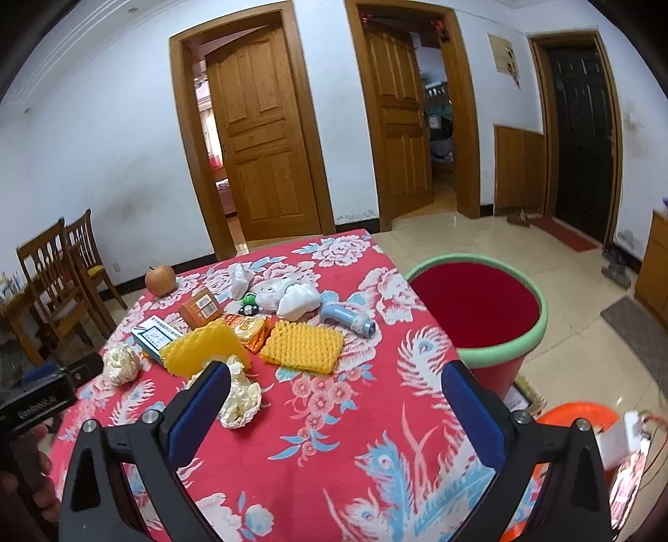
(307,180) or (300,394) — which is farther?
(307,180)

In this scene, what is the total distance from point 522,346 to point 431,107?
4634mm

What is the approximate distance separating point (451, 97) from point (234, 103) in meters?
1.879

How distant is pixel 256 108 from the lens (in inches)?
64.64

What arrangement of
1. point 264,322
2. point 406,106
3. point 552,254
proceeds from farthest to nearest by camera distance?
point 406,106
point 552,254
point 264,322

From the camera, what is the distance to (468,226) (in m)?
1.907

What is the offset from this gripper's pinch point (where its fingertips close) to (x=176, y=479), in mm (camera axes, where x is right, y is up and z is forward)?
(-43, -13, -86)

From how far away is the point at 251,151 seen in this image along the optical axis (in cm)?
187.3

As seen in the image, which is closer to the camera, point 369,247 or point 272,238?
point 369,247

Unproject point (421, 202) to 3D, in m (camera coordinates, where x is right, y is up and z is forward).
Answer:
(0.892, 0.899, 2.430)

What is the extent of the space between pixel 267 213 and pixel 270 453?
2.234 m

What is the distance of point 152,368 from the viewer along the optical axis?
0.905 feet

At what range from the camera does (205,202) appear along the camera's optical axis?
1.695 metres

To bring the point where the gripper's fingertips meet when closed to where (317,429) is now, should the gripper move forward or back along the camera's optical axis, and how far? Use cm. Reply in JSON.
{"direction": "forward", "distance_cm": 6.3}

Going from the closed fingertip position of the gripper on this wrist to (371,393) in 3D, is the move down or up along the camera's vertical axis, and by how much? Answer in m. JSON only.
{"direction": "down", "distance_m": 0.057}

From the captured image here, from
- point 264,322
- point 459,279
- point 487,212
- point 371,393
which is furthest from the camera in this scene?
point 487,212

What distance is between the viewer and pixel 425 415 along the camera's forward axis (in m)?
0.186

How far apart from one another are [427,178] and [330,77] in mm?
1486

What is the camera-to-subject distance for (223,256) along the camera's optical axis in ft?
6.439

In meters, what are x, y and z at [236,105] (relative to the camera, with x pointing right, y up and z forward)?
(-0.833, 1.564, 1.639)

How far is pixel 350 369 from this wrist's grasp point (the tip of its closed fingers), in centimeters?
12.4

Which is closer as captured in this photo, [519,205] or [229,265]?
[229,265]

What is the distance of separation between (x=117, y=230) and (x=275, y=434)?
2.465 m

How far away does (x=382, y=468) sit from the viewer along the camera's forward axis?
0.504 ft

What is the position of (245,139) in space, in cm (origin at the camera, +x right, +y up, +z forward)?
(-76.1, 127.9, 181.6)

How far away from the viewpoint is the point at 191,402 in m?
0.074

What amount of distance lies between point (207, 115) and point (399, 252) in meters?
3.549
